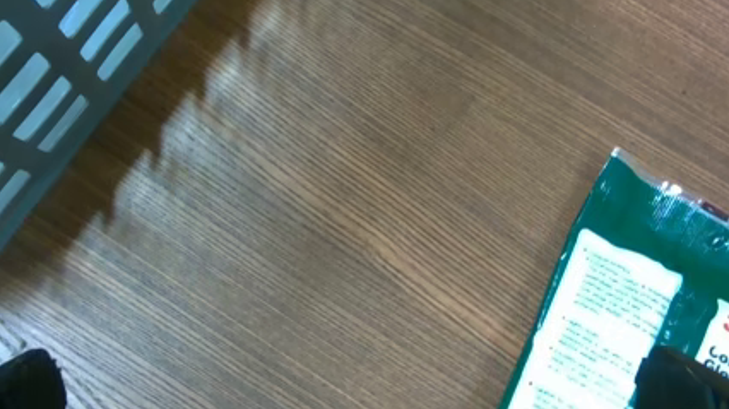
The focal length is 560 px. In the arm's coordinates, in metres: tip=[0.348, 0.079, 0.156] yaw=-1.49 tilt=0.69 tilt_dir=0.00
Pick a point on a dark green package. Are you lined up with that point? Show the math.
Dark green package: at (673, 278)
Where the gripper would land if lowered vertically: (327, 338)
Error right in the picture ~ 0.165 m
Error up in the picture ~ 0.031 m
Picture right, in the arm's axes = (cos(yaw), sin(yaw)) = (cos(-1.49), sin(-1.49)) = (0.081, -0.997)
Picture up, in the arm's axes = (-sin(yaw), cos(yaw)) = (0.997, 0.081)
Move = error right * picture right + error up * picture up = 0.165 * (0.081, -0.997) + 0.031 * (0.997, 0.081) = (0.044, -0.162) m
Target = tip + move = (0.348, 0.079) + (0.044, -0.162) = (0.392, -0.083) m
Distance to move = sqrt(0.044**2 + (-0.162)**2) = 0.168 m
Lined up (within 0.02 m)? 0.168 >= 0.02, so no
